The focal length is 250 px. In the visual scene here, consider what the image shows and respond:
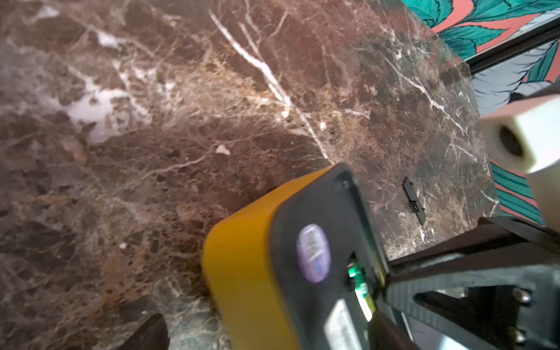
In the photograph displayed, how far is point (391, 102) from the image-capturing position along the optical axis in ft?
1.020

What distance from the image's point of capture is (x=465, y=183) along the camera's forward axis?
43.2 centimetres

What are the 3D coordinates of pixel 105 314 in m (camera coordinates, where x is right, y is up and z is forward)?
(-0.073, -0.055, 0.097)

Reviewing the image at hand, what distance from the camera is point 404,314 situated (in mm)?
158

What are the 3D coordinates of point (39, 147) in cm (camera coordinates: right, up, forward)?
(-9.7, 1.0, 9.5)

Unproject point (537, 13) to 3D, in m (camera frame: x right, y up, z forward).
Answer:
(0.513, 0.301, 0.539)

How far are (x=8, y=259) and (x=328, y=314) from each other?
125 millimetres

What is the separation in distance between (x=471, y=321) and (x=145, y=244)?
19.0 centimetres

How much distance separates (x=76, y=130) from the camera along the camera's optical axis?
4.09 inches

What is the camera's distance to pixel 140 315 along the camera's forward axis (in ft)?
0.344

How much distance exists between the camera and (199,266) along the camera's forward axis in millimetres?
126

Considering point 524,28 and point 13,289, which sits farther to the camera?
point 524,28

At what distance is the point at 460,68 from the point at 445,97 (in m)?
0.164

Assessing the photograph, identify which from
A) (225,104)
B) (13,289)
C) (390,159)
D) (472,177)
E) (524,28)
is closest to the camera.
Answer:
(13,289)

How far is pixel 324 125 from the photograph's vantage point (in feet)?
0.713

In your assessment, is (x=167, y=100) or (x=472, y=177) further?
(x=472, y=177)

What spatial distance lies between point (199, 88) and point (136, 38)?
0.038 metres

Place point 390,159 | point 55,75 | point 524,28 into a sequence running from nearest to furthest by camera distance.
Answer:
point 55,75 → point 390,159 → point 524,28

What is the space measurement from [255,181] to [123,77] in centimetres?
8.8

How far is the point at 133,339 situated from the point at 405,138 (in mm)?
329

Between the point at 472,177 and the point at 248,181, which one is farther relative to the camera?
the point at 472,177

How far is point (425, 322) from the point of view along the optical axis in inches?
5.90

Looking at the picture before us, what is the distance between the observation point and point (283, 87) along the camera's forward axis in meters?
0.194
